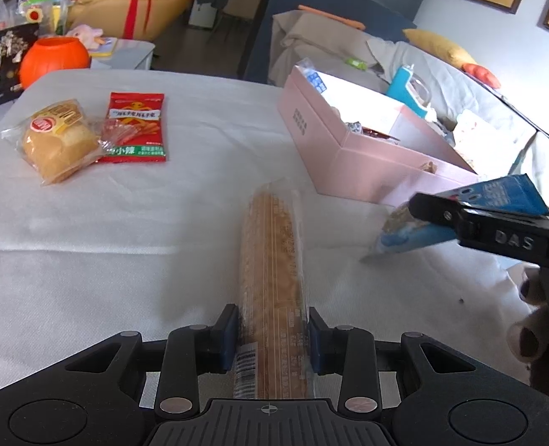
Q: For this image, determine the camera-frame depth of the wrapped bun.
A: 182 mm.
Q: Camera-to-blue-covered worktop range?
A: Not in frame.
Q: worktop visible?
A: Yes.
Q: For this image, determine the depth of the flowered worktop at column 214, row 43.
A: Not found.
